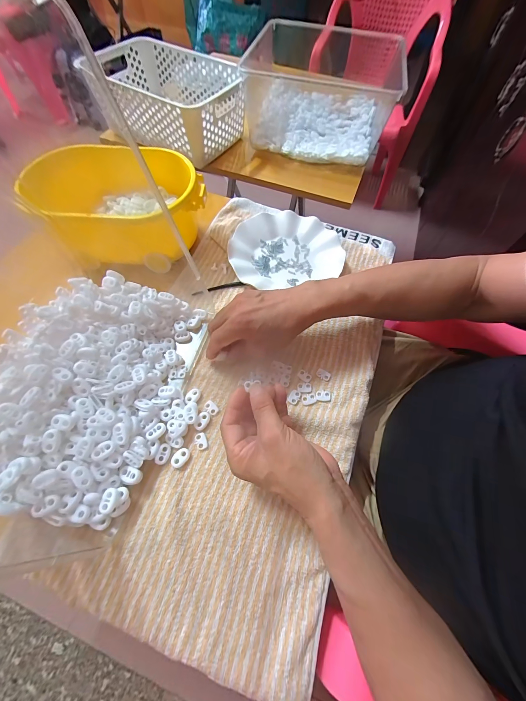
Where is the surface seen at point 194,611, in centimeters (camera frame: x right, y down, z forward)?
(-6.3, 24.2, 24.5)

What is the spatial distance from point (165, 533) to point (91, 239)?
376 mm

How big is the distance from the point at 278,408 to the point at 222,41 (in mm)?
1472

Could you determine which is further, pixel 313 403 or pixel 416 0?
pixel 416 0

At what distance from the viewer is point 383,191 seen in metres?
1.28

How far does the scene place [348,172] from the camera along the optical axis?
1.920 feet

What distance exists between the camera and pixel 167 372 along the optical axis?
0.34m

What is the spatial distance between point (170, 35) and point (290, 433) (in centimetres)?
280.4

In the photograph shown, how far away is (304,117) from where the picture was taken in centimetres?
65.0

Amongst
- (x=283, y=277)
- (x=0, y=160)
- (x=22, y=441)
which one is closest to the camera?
(x=22, y=441)

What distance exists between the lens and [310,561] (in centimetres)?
26.1

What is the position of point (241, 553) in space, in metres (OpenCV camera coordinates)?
(-0.021, 0.203, 0.265)

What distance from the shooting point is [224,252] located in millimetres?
446

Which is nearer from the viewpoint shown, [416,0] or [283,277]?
[283,277]

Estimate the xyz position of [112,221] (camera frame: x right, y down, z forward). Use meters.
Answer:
(-0.191, -0.164, 0.336)

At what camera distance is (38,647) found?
58.7cm

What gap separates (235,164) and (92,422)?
624mm

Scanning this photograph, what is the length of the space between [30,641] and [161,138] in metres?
1.13

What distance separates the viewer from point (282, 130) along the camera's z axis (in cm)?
61.2

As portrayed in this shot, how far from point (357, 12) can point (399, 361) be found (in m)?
1.54

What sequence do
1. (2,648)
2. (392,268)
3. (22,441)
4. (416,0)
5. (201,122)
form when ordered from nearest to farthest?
(22,441)
(392,268)
(201,122)
(2,648)
(416,0)

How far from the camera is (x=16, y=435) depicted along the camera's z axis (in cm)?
25.0

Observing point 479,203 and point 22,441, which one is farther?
point 479,203
